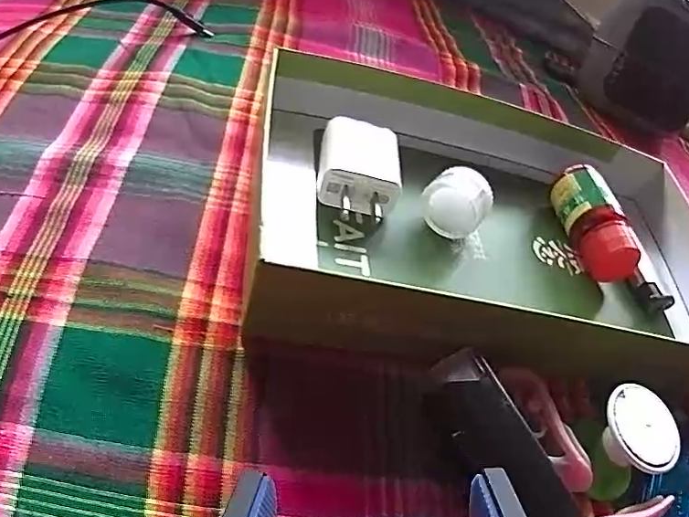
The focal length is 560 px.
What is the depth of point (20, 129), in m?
0.20
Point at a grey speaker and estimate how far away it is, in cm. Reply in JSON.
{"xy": [656, 53], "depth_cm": 37.3}
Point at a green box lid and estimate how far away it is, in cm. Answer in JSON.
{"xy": [488, 317], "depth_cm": 17.6}
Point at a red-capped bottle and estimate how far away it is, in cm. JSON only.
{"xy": [593, 218], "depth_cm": 24.9}
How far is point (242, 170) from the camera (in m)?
0.23
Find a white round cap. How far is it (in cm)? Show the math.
Location: (458, 199)
Edges: (430, 229), (483, 176)
Span in pixels = √((483 - 430)² + (229 - 176)²) = 75 px
Physical span ≈ 3.2 cm
Depth = focal length · physical span / span in pixels = 560 · 3.2 / 75 = 23.9 cm
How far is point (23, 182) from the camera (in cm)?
18.8
